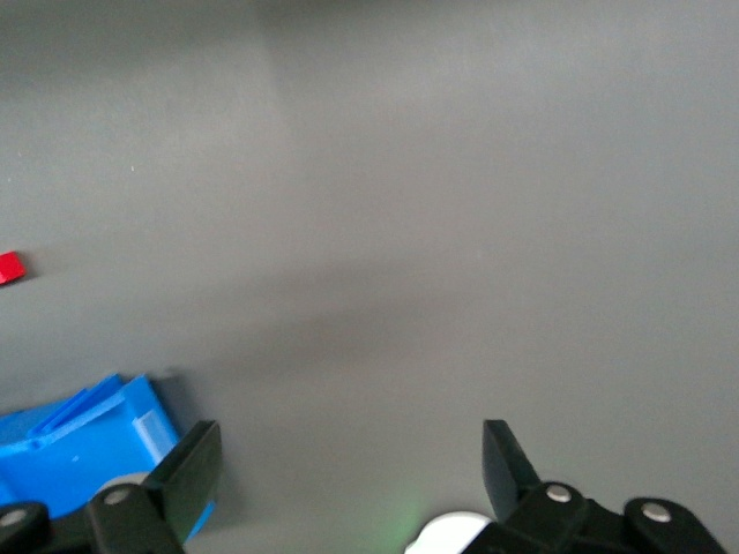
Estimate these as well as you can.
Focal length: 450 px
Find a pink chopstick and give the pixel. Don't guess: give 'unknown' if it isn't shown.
unknown

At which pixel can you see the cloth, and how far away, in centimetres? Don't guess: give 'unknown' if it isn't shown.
unknown

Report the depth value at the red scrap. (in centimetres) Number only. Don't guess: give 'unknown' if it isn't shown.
60.2

